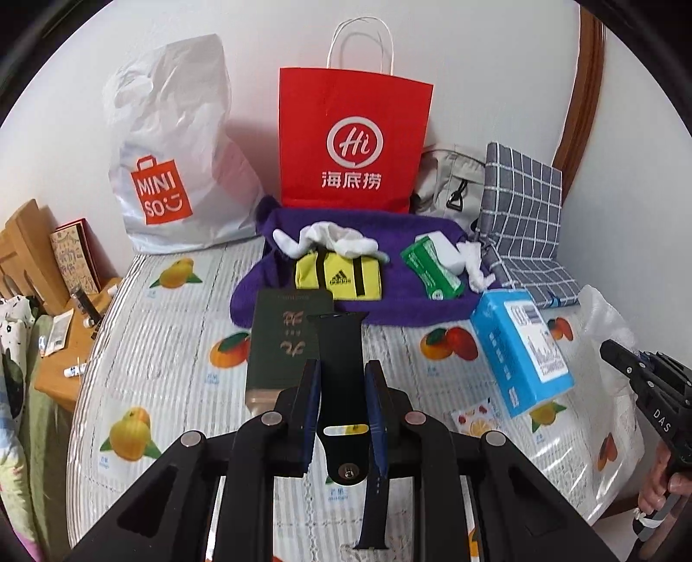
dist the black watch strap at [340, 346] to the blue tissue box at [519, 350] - 23.6 centimetres
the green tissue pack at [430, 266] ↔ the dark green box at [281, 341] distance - 24.5 centimetres
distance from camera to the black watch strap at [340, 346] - 12.7 centimetres
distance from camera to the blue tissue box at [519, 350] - 24.7 centimetres
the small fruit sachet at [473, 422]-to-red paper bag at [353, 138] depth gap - 10.1 centimetres
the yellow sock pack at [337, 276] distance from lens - 33.6 centimetres
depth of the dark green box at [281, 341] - 22.4 centimetres
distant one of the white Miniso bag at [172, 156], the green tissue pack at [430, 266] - the green tissue pack
